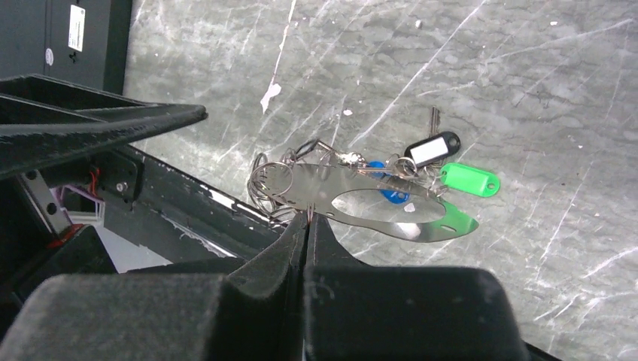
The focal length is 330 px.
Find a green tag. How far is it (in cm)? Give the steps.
Pixel: (463, 178)
Opposite edges: (440, 171), (498, 188)
Size in the image = sqrt((498 - 440)^2 + (188 - 171)^2) = 60 px
Real size ≈ 5.0 cm
Distance from the camera = focal length * real size / size in the image = 330 * 5.0 / 60 = 27.5 cm
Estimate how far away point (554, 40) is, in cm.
24.4
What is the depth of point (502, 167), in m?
0.272
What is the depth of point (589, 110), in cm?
24.5
